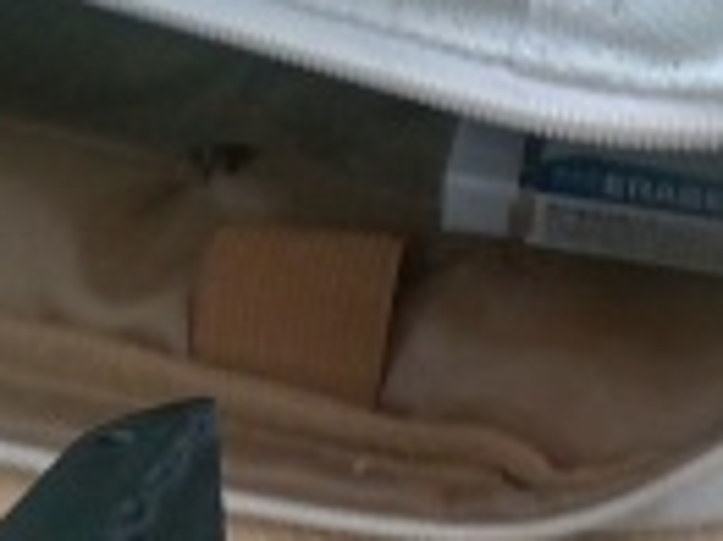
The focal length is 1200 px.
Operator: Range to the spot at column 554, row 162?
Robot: 15.4 cm
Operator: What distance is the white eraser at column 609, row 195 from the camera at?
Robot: 15.1 cm
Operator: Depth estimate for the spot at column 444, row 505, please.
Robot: 15.0 cm
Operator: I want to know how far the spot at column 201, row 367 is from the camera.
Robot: 16.1 cm
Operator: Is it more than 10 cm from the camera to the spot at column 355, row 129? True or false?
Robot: true
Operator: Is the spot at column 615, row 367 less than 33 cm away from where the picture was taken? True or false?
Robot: true
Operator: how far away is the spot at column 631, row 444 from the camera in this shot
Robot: 15.2 cm
